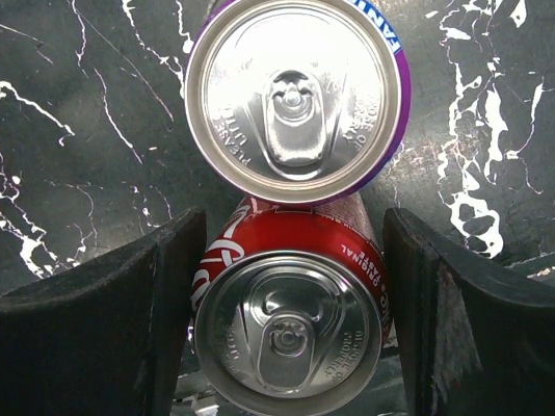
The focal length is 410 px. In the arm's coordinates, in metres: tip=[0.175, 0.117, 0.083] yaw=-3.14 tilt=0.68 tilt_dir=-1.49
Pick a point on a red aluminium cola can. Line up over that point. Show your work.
Red aluminium cola can: at (290, 293)
Where the gripper would land: (297, 216)
Error right in the picture ≈ 0.002 m
Error up in the picture ≈ -0.009 m
Picture right, in the arm's axes = (cos(yaw), sin(yaw)) = (cos(-3.14), sin(-3.14)) = (-1.000, -0.002)
Picture up, in the arm's axes = (-sin(yaw), cos(yaw)) = (0.002, -1.000)
Move = error right × picture right + error up × picture up = 0.002 × (-1.000, -0.002) + (-0.009) × (0.002, -1.000) = (-0.002, 0.009) m
Goal = tip + move = (0.175, 0.117) + (-0.002, 0.009) = (0.173, 0.126) m
Length of the move = √((-0.002)² + 0.009²) = 0.009 m
Lined up before moving (within 0.02 m)? 0.009 < 0.02, so yes
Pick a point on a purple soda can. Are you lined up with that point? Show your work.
Purple soda can: at (296, 91)
Where the gripper would land: (297, 216)
Error right in the picture ≈ 0.003 m
Error up in the picture ≈ 0.045 m
Picture right, in the arm's axes = (cos(yaw), sin(yaw)) = (cos(-3.14), sin(-3.14)) = (-1.000, -0.002)
Picture up, in the arm's axes = (-sin(yaw), cos(yaw)) = (0.002, -1.000)
Move = error right × picture right + error up × picture up = 0.003 × (-1.000, -0.002) + 0.045 × (0.002, -1.000) = (-0.003, -0.045) m
Goal = tip + move = (0.175, 0.117) + (-0.003, -0.045) = (0.172, 0.072) m
Length of the move = √((-0.003)² + (-0.045)²) = 0.045 m
Lined up (within 0.02 m)? 0.045 ≥ 0.02, so no
